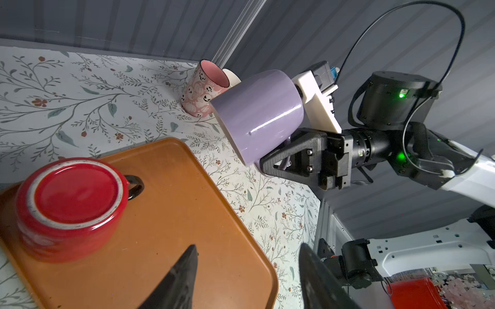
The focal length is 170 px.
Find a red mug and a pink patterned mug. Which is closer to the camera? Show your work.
Red mug: at (72, 203), depth: about 16.8 cm
Pink patterned mug: at (204, 88), depth: about 42.1 cm
Compare the depths: 16.8 < 42.1
Closer: red mug
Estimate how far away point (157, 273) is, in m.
0.25
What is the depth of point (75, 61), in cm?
33.6
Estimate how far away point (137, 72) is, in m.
0.43
